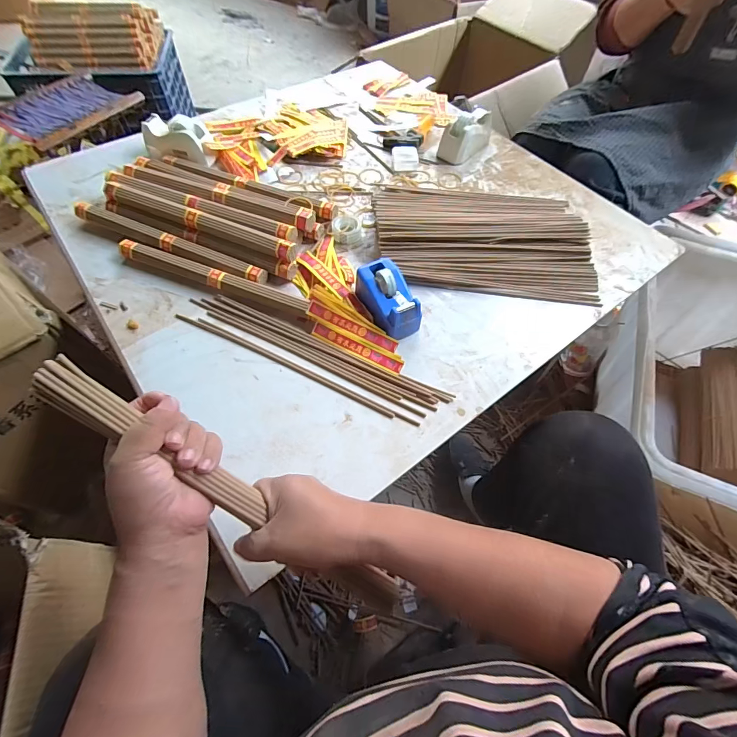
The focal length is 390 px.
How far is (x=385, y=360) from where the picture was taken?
1.588ft

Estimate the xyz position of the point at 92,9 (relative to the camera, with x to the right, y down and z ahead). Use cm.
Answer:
(-78.8, -102.6, 110.4)

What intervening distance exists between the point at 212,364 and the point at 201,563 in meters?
0.249

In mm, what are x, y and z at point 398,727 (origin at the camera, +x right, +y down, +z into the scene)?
(17, 197, 212)

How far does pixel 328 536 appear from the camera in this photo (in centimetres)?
27.2

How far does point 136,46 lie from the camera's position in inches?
45.91

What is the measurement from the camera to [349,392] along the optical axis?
0.465 metres

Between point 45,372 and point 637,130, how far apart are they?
95.3cm

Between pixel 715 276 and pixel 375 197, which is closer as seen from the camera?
pixel 375 197

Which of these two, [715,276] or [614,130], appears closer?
[614,130]

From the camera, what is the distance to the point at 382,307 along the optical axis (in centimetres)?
48.7

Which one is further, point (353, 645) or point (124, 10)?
point (124, 10)

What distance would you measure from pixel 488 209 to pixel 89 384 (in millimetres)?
587

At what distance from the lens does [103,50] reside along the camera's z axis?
1.147 meters

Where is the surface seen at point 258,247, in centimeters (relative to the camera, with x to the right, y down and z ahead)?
(-15.3, -16.8, 53.6)

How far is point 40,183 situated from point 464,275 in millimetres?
687

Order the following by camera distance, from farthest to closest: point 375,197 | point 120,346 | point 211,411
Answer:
1. point 375,197
2. point 120,346
3. point 211,411

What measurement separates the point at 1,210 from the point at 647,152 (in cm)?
151.2

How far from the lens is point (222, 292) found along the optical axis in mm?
523

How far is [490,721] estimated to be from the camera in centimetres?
19.2

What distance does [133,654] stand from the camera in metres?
0.247

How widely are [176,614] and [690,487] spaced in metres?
0.645

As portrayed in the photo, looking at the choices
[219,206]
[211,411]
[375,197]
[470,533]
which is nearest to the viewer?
[470,533]
